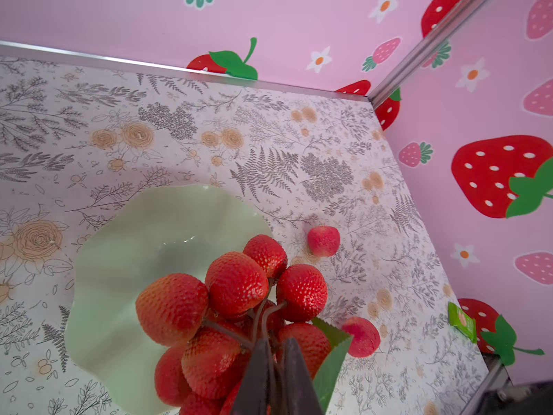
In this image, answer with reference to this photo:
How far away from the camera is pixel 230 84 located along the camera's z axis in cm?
45.9

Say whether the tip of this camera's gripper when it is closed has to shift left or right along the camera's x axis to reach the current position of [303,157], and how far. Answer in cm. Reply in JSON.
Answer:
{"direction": "right", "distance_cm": 5.5}

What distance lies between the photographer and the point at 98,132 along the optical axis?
0.323m

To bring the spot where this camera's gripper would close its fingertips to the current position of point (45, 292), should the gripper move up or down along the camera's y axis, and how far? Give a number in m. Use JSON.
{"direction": "down", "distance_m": 0.029}

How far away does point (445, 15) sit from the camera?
0.522 metres

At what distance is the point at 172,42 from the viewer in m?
0.383

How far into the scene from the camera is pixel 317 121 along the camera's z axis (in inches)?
21.18

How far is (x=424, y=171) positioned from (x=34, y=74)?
0.788 meters

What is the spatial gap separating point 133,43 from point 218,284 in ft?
1.391

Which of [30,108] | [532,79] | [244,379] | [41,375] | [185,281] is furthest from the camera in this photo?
[532,79]

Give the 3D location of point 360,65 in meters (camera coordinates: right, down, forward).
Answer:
(0.204, -0.320, 0.573)

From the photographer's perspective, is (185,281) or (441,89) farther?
(441,89)

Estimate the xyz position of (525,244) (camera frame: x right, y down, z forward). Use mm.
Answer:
(526, 72, 482)

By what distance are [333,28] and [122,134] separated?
0.416 metres

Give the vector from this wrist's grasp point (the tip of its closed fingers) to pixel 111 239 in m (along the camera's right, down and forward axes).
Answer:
(-0.174, -0.022, 0.152)

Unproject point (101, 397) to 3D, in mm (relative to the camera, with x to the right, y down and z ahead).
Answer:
(-182, 185, 234)

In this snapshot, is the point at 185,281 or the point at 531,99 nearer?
the point at 185,281

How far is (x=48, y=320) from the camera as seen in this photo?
9.34 inches

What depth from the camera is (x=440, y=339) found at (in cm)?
48.0

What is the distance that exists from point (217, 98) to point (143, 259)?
29.4 centimetres

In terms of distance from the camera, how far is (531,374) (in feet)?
1.637

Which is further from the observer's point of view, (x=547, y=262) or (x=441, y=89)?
(x=441, y=89)

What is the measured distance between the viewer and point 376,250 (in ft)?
1.590

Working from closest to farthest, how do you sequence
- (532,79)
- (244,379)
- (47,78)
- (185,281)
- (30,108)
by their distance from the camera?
1. (244,379)
2. (185,281)
3. (30,108)
4. (47,78)
5. (532,79)

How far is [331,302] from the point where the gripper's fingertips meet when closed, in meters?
0.331

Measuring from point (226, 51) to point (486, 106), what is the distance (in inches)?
21.74

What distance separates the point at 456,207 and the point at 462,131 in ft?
0.555
